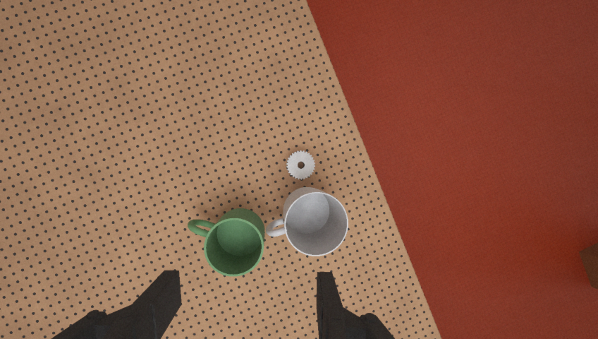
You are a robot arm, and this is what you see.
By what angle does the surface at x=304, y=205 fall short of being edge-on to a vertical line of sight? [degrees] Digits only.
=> 90
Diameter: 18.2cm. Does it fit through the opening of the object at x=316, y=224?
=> No
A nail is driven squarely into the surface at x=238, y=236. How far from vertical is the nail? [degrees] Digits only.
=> 0
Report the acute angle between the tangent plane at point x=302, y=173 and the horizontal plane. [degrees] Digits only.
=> 1
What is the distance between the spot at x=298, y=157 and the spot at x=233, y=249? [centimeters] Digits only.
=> 19.1
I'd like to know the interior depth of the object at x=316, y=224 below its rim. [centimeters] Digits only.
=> 10.9
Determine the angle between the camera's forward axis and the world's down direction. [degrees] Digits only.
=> 6
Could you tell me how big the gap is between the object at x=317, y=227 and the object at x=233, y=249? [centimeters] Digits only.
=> 0.5
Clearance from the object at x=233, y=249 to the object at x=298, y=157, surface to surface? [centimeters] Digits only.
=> 8.8
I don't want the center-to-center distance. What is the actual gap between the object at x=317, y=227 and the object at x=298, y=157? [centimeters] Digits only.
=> 1.4
